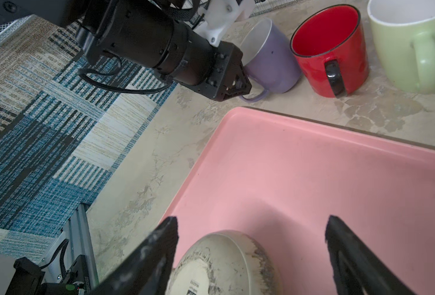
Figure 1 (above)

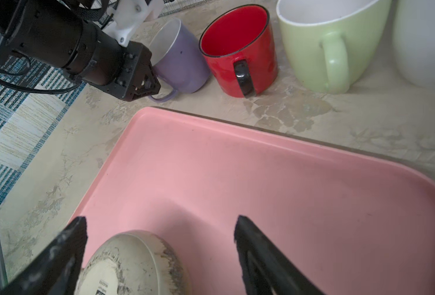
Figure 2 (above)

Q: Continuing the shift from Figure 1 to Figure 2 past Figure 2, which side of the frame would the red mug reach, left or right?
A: left
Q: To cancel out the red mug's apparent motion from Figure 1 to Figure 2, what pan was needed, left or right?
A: left
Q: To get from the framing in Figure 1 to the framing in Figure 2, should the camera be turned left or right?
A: right
